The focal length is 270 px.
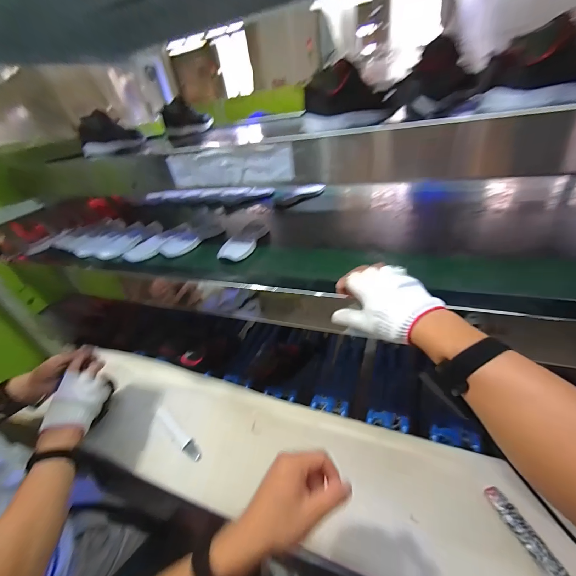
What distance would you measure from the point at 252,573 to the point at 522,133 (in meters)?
1.091

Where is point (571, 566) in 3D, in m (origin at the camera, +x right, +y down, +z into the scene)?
(0.383, 0.376, 0.368)

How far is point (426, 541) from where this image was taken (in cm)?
42.6

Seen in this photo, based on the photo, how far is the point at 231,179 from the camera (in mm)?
517

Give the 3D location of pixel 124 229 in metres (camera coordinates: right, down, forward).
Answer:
(-0.518, -0.186, 0.865)

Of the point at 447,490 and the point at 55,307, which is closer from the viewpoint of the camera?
the point at 447,490

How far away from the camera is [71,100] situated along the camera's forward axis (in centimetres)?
86.7

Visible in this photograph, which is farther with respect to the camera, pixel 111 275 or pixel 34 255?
pixel 111 275

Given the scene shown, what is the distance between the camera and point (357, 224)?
708 millimetres

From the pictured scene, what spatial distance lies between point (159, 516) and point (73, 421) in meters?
0.374

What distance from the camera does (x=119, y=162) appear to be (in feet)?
2.620

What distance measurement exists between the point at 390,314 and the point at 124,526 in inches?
30.50

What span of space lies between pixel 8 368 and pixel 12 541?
2.215 feet

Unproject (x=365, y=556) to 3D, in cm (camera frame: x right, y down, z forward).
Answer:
(12.1, 41.7, 42.2)

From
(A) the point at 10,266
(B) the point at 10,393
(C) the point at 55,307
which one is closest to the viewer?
(B) the point at 10,393

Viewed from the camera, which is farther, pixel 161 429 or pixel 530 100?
pixel 161 429

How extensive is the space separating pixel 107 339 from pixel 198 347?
14.50 inches

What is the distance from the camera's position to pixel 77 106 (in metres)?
0.890

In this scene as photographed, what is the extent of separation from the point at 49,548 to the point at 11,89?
111.5 centimetres

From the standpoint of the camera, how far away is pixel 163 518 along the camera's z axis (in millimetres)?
683

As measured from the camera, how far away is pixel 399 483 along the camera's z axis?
482 mm

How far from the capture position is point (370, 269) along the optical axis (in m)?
0.420

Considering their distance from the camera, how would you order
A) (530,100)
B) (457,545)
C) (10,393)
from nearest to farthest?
(530,100) → (457,545) → (10,393)
